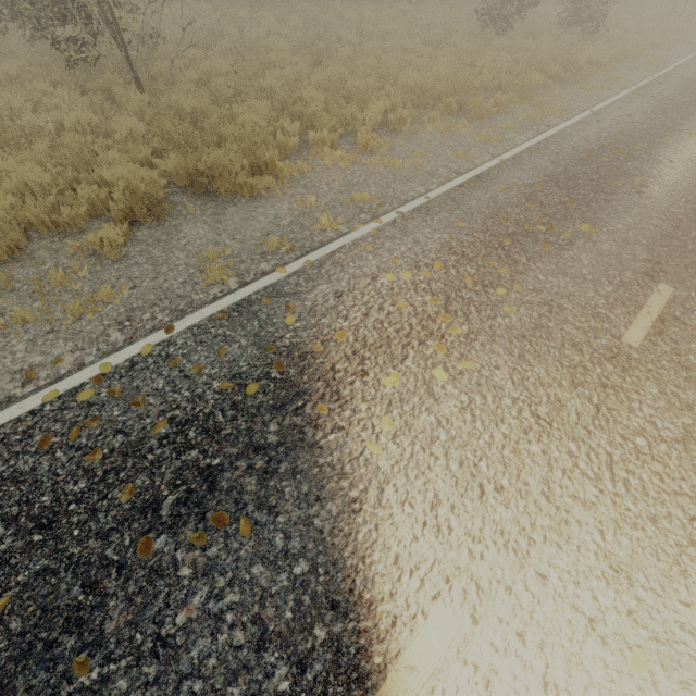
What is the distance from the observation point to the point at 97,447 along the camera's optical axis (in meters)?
2.91

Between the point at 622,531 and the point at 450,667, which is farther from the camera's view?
the point at 622,531

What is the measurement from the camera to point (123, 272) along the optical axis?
15.2ft

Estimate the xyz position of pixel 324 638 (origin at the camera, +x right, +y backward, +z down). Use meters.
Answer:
(-0.15, -2.20, 1.84)

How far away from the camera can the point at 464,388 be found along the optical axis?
345cm

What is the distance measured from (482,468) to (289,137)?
7.58m

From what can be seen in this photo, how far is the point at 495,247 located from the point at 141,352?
15.6 ft

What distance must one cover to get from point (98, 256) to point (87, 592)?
4192 mm

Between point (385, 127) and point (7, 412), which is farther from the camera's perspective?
point (385, 127)

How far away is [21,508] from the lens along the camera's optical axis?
2.62m

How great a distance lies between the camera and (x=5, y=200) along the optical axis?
15.2 ft

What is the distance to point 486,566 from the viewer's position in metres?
2.50

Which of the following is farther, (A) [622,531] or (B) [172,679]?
(A) [622,531]

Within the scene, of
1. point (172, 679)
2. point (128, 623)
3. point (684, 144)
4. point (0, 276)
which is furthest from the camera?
point (684, 144)

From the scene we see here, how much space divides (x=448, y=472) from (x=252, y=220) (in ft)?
15.4

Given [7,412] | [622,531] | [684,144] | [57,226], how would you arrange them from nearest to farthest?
[622,531] → [7,412] → [57,226] → [684,144]

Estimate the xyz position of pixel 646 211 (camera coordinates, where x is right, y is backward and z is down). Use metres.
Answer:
(5.06, -5.89, -2.31)

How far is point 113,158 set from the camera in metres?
6.39

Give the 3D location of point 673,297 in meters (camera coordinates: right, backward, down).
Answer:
(4.21, -4.50, -0.65)

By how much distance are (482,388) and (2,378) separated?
15.8 ft

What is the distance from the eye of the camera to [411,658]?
2164mm

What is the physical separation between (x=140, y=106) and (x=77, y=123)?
1261 mm

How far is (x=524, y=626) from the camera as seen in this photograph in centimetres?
230
